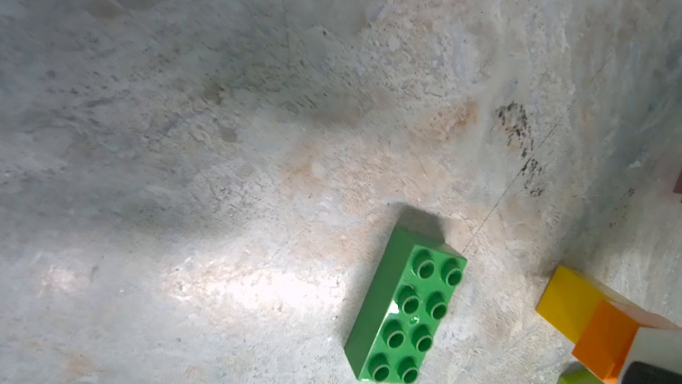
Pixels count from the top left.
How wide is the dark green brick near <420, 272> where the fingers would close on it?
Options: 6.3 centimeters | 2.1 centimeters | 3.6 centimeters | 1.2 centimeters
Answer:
3.6 centimeters
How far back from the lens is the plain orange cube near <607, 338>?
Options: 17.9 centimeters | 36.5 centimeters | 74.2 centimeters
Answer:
17.9 centimeters
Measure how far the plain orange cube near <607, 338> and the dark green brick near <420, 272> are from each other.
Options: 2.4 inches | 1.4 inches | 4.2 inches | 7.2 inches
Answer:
4.2 inches
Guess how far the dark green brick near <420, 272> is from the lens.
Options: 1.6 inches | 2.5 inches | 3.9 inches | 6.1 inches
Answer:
6.1 inches
